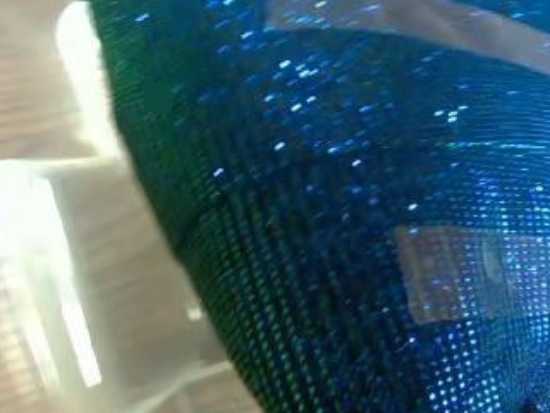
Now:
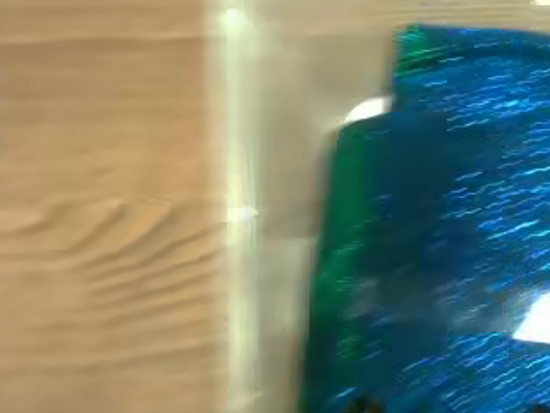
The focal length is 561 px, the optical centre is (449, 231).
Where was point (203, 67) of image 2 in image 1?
out of view
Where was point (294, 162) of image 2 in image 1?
[8, 90]
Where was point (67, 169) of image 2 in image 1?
out of view
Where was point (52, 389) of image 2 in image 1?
out of view
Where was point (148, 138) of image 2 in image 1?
out of view
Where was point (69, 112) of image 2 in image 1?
out of view
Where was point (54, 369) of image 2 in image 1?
out of view
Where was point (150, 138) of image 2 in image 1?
out of view
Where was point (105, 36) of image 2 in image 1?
out of view
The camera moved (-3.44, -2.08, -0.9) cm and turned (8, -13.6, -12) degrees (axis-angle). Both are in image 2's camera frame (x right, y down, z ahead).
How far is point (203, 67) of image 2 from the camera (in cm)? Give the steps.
Same point in image 1: out of view, so can't triangulate
Depth ≈ 29.6 cm
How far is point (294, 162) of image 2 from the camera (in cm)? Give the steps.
Same point in image 1: (8, 90)
Lens distortion: too large to triangulate
Depth ≈ 29.3 cm
